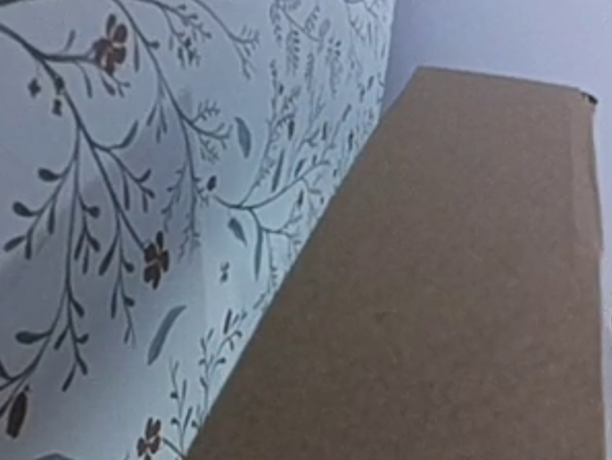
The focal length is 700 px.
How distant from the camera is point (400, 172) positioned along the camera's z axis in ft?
0.444

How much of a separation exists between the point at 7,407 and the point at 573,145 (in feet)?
0.458

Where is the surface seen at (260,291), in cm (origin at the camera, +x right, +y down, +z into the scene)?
(-2.2, 3.0, 34.3)

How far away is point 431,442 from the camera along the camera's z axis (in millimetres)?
78

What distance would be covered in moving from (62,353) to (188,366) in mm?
94

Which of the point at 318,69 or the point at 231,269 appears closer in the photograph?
the point at 231,269

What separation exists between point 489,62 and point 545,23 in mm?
71

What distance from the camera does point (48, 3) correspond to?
139mm

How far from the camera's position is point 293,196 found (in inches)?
14.93

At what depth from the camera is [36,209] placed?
5.85 inches

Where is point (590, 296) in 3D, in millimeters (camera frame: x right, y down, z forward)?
(44, 10, 102)

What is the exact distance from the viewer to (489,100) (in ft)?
0.562

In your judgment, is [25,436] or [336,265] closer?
[336,265]

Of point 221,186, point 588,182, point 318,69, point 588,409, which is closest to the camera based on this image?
point 588,409

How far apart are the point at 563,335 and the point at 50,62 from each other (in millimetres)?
117

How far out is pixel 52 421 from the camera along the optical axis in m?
0.165

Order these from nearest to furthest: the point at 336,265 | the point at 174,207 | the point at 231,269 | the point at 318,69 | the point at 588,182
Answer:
the point at 336,265
the point at 588,182
the point at 174,207
the point at 231,269
the point at 318,69

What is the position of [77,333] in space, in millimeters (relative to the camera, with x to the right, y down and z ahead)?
(-59, 26, 173)

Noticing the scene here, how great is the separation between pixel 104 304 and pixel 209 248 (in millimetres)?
79

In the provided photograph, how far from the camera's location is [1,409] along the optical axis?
142 mm

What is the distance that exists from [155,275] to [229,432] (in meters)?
0.142

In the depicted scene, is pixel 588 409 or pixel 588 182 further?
pixel 588 182

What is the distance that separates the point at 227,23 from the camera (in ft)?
0.801
